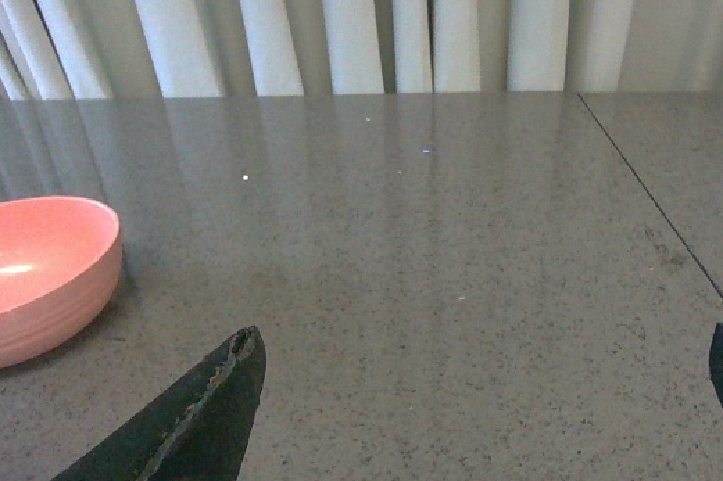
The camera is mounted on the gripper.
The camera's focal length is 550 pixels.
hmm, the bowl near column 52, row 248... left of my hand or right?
left
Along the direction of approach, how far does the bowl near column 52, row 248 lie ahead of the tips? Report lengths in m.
0.235 m
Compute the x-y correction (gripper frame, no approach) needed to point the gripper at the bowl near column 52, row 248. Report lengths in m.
0.264 m to the left, then 0.137 m down
